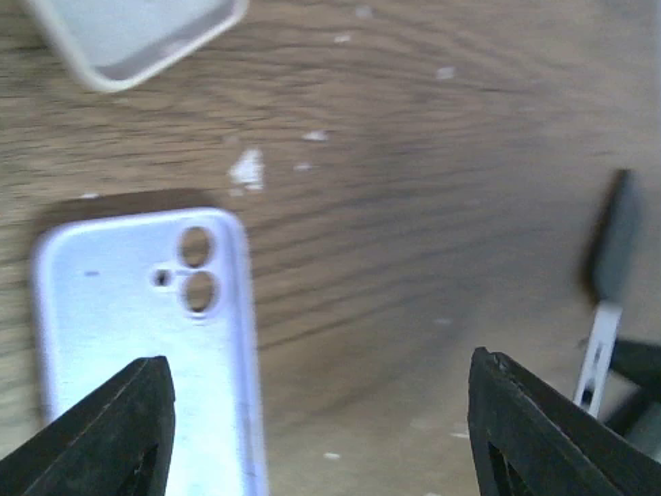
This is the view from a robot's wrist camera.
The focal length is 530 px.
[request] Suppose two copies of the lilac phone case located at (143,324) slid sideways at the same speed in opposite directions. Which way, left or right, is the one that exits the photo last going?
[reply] Right
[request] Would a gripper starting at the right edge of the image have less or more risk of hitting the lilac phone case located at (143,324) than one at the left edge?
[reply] Less
